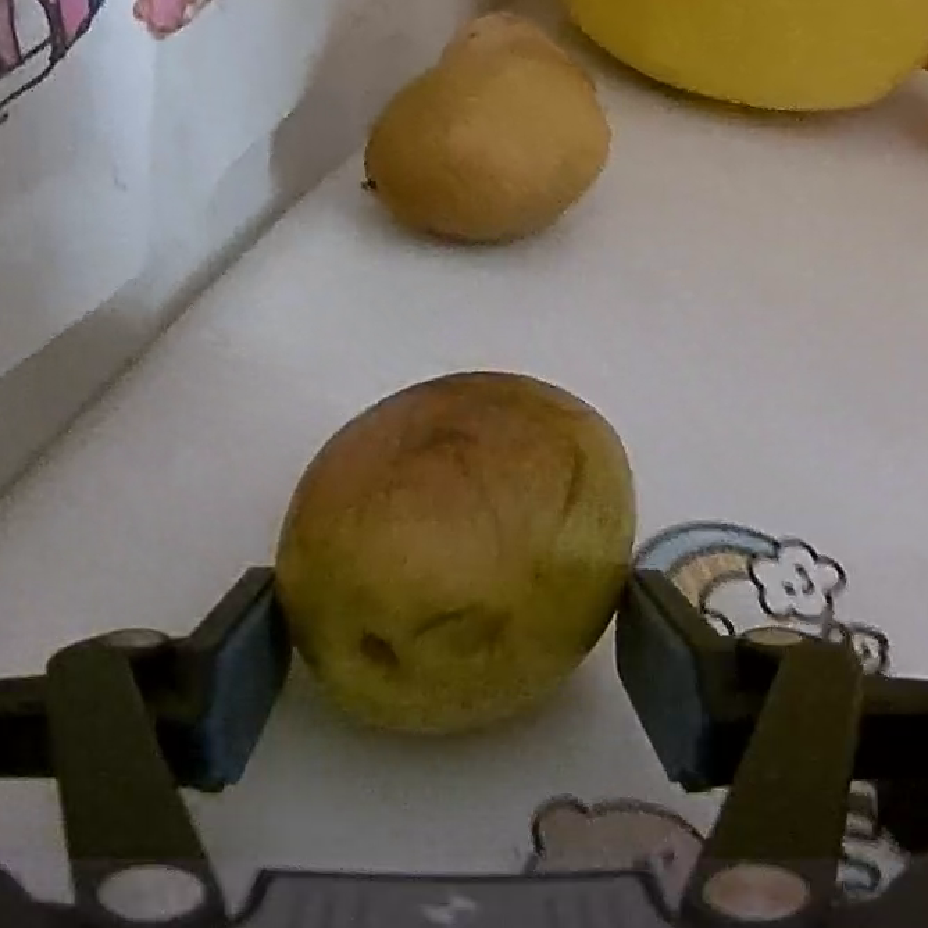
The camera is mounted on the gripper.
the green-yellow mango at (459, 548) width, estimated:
4.9 centimeters
